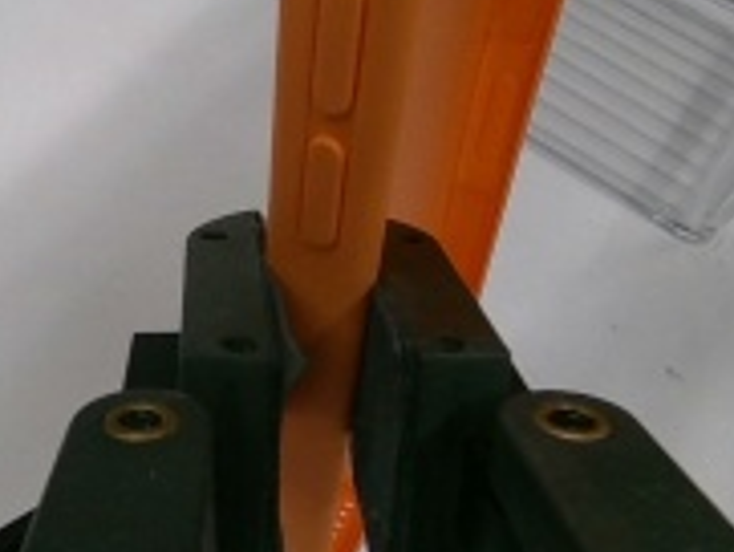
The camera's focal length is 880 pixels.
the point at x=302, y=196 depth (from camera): 8.9 cm.
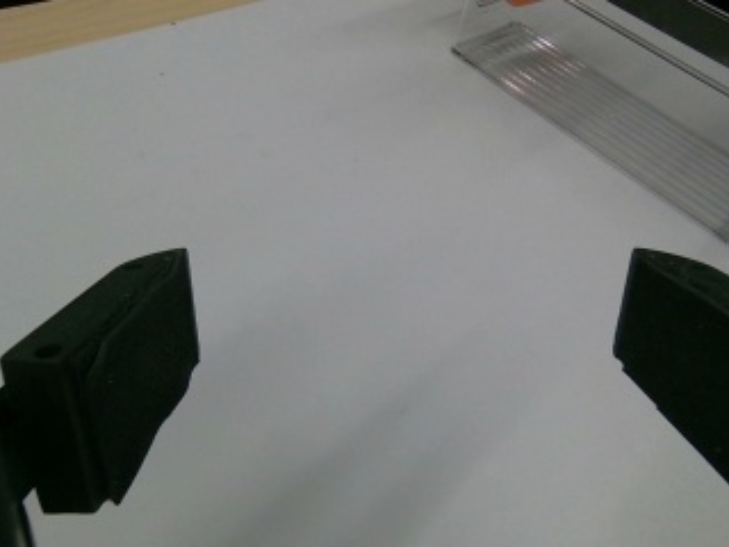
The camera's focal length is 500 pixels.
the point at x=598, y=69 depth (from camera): 39.5 cm.
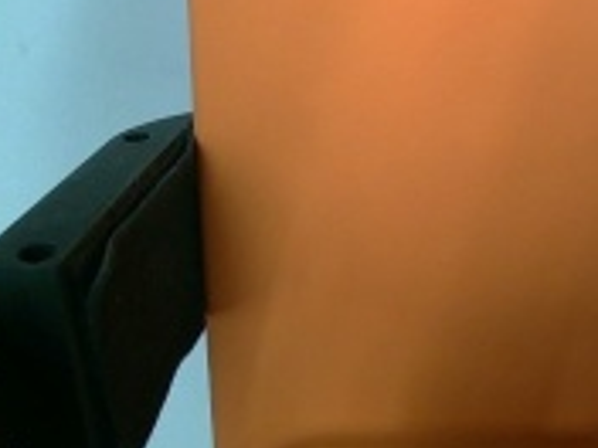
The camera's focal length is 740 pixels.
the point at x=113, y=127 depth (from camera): 21.1 cm.
